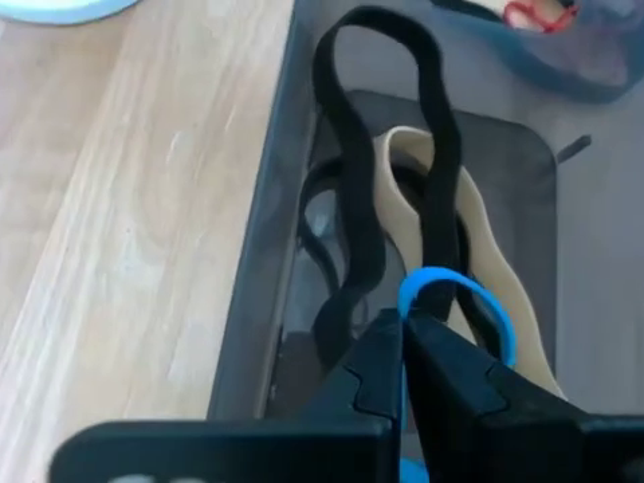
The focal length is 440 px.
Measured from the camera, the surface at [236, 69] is 205 millimeters away.
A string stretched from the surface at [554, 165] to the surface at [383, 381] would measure 179 millimeters.
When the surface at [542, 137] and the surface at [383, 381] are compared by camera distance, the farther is the surface at [542, 137].
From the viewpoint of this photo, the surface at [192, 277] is 177 millimeters away.
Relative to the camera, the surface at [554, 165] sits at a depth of 202 millimeters.
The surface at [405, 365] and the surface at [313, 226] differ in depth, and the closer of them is the surface at [405, 365].
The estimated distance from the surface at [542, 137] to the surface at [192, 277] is 173 millimeters.
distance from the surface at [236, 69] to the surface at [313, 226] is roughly 84 millimeters
